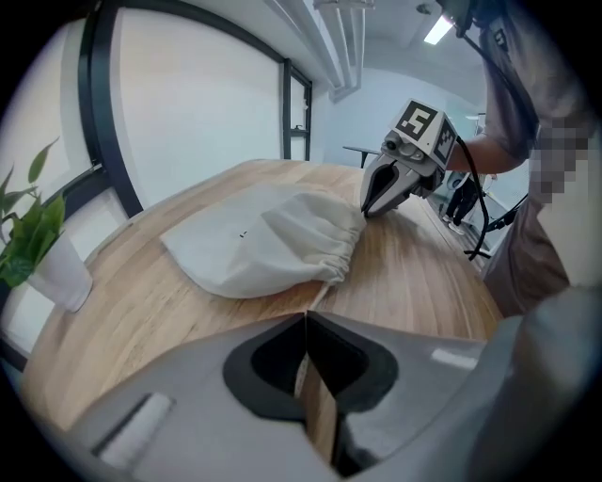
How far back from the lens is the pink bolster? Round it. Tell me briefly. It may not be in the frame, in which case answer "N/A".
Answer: N/A
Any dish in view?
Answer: no
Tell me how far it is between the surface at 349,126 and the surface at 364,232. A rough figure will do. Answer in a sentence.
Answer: A string stretched from the surface at 349,126 to the surface at 364,232 would measure 2657 mm.
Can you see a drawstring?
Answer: yes
